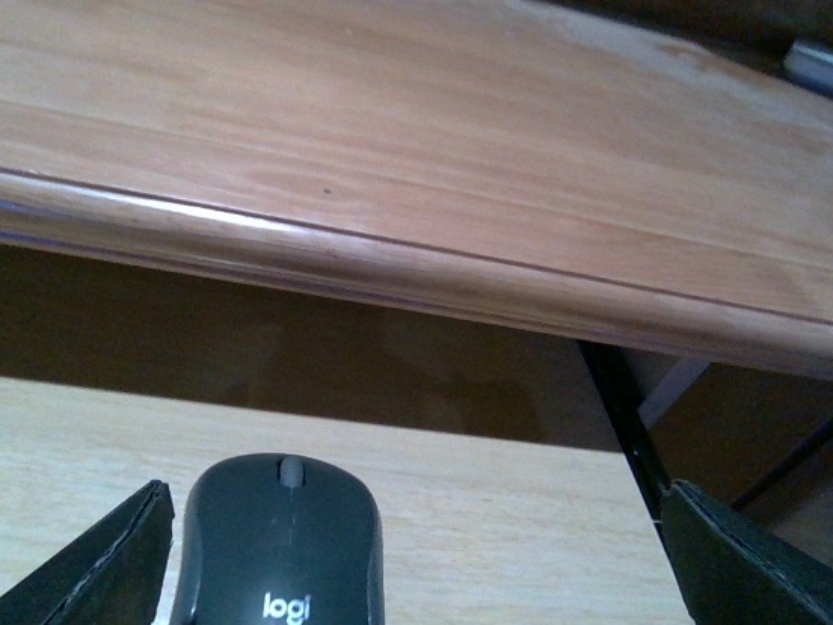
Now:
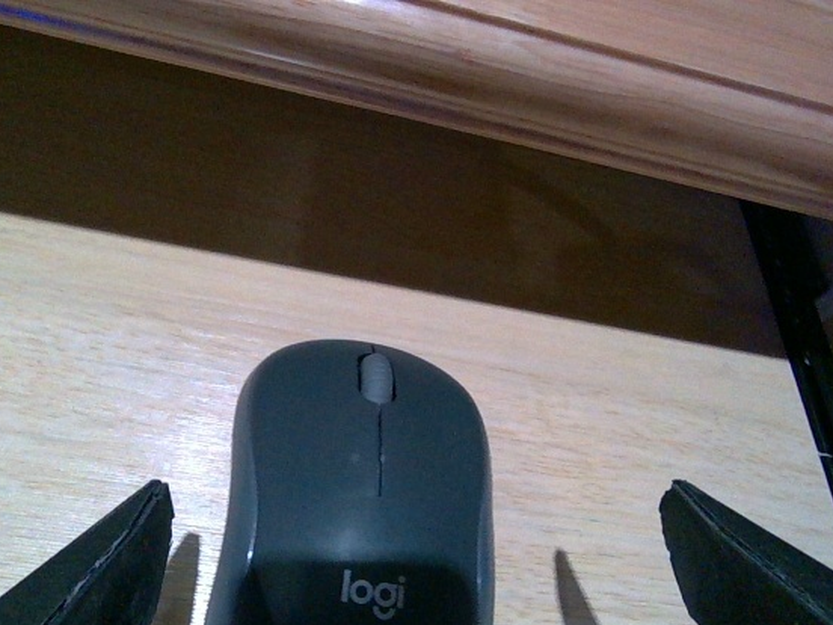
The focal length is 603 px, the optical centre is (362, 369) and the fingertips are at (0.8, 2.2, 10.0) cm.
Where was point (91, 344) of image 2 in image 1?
[71, 470]
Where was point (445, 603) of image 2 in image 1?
[342, 618]
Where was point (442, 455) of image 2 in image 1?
[340, 518]
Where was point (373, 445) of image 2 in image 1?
[287, 513]
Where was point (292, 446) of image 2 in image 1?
[226, 517]
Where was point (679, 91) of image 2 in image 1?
[471, 266]
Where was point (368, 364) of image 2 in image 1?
[285, 463]
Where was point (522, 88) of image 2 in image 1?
[372, 270]
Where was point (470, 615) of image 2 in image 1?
out of view
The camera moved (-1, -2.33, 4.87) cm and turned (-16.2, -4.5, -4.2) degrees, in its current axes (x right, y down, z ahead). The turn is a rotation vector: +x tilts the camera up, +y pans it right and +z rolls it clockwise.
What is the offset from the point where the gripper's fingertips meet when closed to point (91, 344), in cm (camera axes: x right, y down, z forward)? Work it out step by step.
In image 1: (71, 470)
Lens distortion: small
With the camera's turn undone = (71, 470) rotated by (16.2, 4.5, 4.2) degrees = (128, 279)
Shift in y = 279 - 344 = -65 px
Pixels from centre = 279 - 369 = -90 px
Depth = (focal length · move down - pixels from centre · move ahead) / shift = (603 · (-2.33) - (-90) · 4.87) / (-65) = (-1404.99 - (-438.3)) / (-65) = -966.69 / (-65) = 14.9 cm
Right of the camera = (x - centre x) · depth / focal length = (91 - 362) · 14.9 / 603 = -6.7 cm
Down from the camera = (y - centre y) · depth / focal length = (344 - 369) · 14.9 / 603 = -0.6 cm
Offset = (right, down, depth) - fingertips = (-6.7, -0.6, 14.9) - (0.8, 2.2, 10.0) = (-7.5, -2.8, 4.9) cm
Is that point where the fingertips would close? no
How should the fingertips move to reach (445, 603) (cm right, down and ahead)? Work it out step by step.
In image 1: (342, 618)
Lens distortion: small
With the camera's turn undone = (342, 618) rotated by (16.2, 4.5, 4.2) degrees = (378, 435)
Shift in y = 435 - 603 = -168 px
Pixels from centre = 435 - 369 = 66 px
Depth = (focal length · move down - pixels from centre · move ahead) / shift = (603 · (-2.33) - 66 · 4.87) / (-168) = (-1404.99 - 321.42) / (-168) = -1726.41 / (-168) = 10.3 cm
Right of the camera = (x - centre x) · depth / focal length = (445 - 362) · 10.3 / 603 = 1.4 cm
Down from the camera = (y - centre y) · depth / focal length = (603 - 369) · 10.3 / 603 = 4.0 cm
Offset = (right, down, depth) - fingertips = (1.4, 4.0, 10.3) - (0.8, 2.2, 10.0) = (0.6, 1.8, 0.3) cm
Is that point where the fingertips would close? maybe
